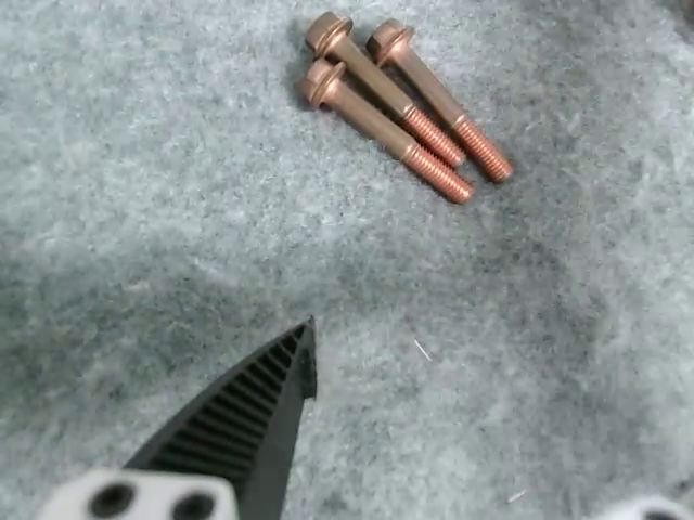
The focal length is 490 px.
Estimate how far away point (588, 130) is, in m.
0.208
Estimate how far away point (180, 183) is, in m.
0.171
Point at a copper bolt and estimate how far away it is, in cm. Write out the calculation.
Pixel: (323, 86)
Opposite edges: (310, 68), (440, 192)
Span in the image = sqrt((440 - 310)^2 + (192 - 68)^2) = 180 px
Actual span: about 6.7 cm
Depth = focal length * actual span / span in the image = 490 * 6.7 / 180 = 18.2 cm
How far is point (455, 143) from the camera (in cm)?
19.3
